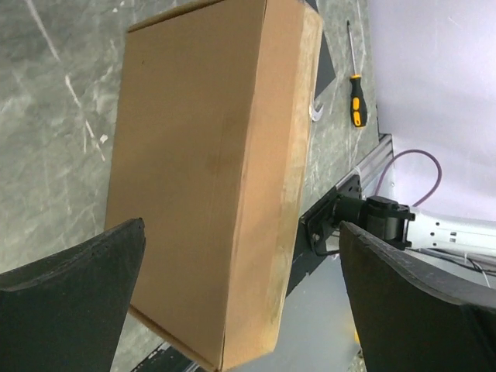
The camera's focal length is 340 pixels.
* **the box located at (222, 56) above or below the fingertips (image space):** above
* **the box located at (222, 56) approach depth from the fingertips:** 0.137 meters
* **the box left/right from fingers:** 0.018 meters left
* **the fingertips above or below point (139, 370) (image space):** above
